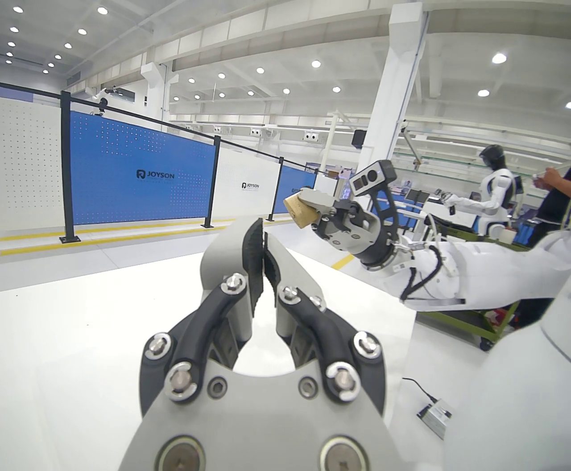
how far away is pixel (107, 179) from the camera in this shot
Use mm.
1822 millimeters from the camera.
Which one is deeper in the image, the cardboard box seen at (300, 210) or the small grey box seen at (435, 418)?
The small grey box is further.
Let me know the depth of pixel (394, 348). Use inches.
Pixel (394, 348) sits about 17.3 inches away.
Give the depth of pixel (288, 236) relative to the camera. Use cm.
About 325.1 centimeters from the camera.
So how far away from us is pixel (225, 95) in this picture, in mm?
I'd estimate 6332 millimeters.
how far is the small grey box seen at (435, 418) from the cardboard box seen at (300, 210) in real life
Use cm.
They're about 121.5 centimeters apart.
